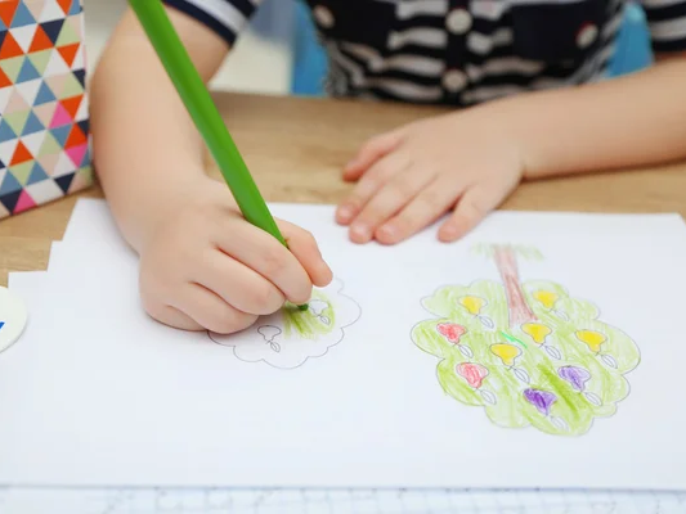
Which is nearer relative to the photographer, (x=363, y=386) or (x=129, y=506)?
(x=129, y=506)

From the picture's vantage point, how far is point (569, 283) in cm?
46

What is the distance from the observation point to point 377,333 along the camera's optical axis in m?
0.40

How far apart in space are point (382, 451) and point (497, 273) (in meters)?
0.17

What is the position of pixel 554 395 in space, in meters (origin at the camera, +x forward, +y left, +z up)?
(0.37, -0.11, -0.07)

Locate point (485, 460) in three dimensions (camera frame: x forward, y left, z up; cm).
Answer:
(33, -6, -9)

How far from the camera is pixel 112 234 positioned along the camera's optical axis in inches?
18.5

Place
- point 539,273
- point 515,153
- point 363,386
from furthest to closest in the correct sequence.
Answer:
point 515,153
point 539,273
point 363,386

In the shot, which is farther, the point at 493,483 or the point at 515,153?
the point at 515,153

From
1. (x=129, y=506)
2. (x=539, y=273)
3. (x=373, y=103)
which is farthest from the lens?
(x=373, y=103)

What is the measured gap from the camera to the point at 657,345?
41cm

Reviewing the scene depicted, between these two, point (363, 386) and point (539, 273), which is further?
point (539, 273)

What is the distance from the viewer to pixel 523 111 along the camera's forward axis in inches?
23.5

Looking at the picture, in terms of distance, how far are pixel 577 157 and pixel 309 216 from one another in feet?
0.74

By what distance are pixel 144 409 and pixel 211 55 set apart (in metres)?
0.38

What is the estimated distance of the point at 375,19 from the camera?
0.73 meters

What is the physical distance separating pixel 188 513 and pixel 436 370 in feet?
0.47

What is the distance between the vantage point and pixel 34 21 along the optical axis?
428 millimetres

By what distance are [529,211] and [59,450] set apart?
353 millimetres

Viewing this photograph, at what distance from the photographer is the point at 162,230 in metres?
0.42

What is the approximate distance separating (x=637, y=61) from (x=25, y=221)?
2.73ft

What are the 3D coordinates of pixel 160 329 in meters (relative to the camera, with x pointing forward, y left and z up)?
(0.40, 0.10, -0.04)

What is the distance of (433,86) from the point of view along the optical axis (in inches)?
30.7
